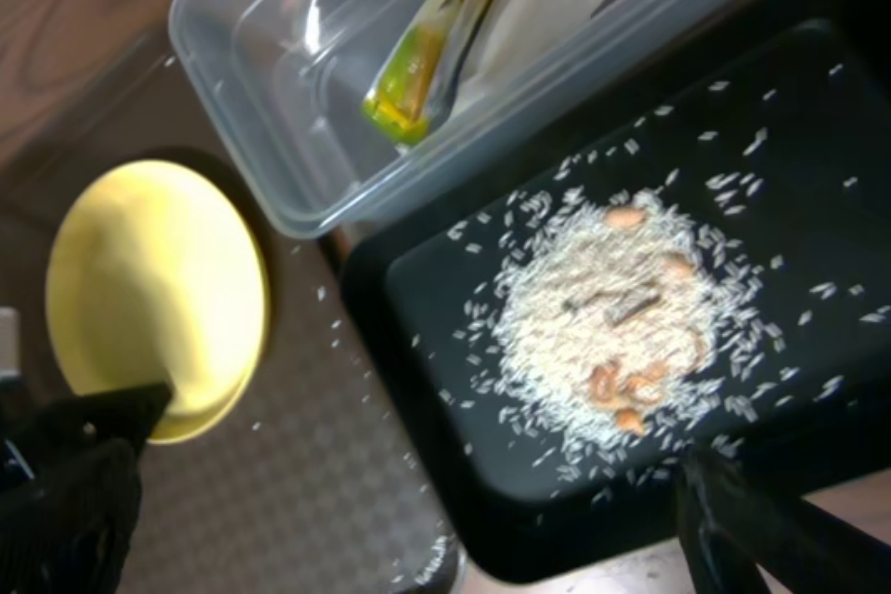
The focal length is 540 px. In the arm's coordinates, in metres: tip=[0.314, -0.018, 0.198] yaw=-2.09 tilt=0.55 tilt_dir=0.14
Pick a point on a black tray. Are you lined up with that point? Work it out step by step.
Black tray: at (855, 234)
Going straight down, the gripper lands at: (536, 356)
Gap right in the image ≈ 0.137 m
Gap up in the image ≈ 0.061 m
Image right, in the arm's axes = (cos(yaw), sin(yaw)) = (cos(-2.09), sin(-2.09)) = (-0.496, -0.868)
Image up, in the arm's axes = (-sin(yaw), cos(yaw)) = (0.868, -0.496)
Move = gap right × image right + gap up × image up = 0.137 × (-0.496, -0.868) + 0.061 × (0.868, -0.496) = (-0.015, -0.149) m
New position = tip + move = (0.314, -0.018) + (-0.015, -0.149) = (0.299, -0.167) m
Distance to move = √((-0.015)² + (-0.149)²) = 0.150 m
Lined up (within 0.02 m)? 0.150 ≥ 0.02, so no
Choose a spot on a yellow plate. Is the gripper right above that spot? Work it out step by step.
Yellow plate: at (157, 277)
Going straight down, the gripper lands at: (536, 356)
Gap right in the image ≈ -0.255 m
Gap up in the image ≈ 0.041 m
Image right, in the arm's axes = (cos(yaw), sin(yaw)) = (cos(-2.09), sin(-2.09)) = (-0.496, -0.868)
Image up, in the arm's axes = (-sin(yaw), cos(yaw)) = (0.868, -0.496)
Move = gap right × image right + gap up × image up = -0.255 × (-0.496, -0.868) + 0.041 × (0.868, -0.496) = (0.162, 0.201) m
New position = tip + move = (0.314, -0.018) + (0.162, 0.201) = (0.476, 0.183) m
Distance to move = √(0.162² + 0.201²) = 0.258 m
Lined up (within 0.02 m)? 0.258 ≥ 0.02, so no
